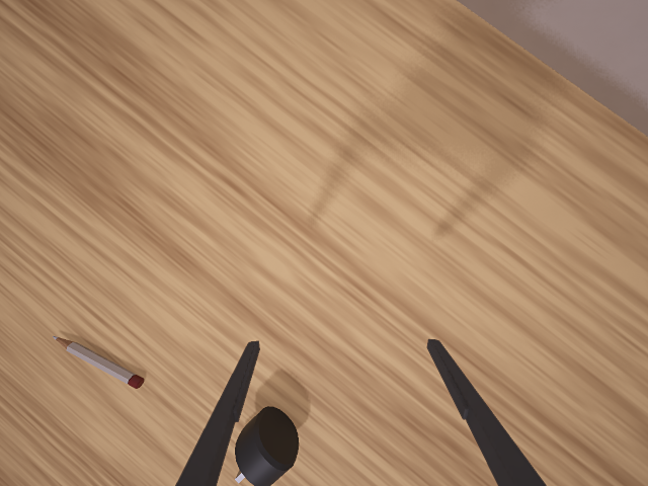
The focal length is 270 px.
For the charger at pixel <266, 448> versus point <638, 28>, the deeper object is point <638, 28>.
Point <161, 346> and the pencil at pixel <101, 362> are 5.6 centimetres apart.
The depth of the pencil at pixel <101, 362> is 23.8 centimetres.
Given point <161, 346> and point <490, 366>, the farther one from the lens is point <161, 346>.
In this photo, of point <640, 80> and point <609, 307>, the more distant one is point <640, 80>.
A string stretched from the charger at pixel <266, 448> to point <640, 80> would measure 54.0 centimetres.
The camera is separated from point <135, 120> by 22.2 centimetres.
